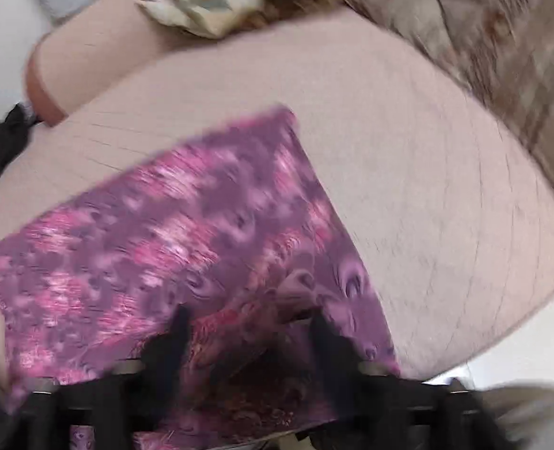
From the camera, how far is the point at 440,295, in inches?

5.9

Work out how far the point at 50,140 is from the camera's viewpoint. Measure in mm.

437

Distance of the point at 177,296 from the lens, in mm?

181

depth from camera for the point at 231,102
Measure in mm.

297

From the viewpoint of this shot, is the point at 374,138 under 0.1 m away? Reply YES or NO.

NO

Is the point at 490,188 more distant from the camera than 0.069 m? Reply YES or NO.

YES

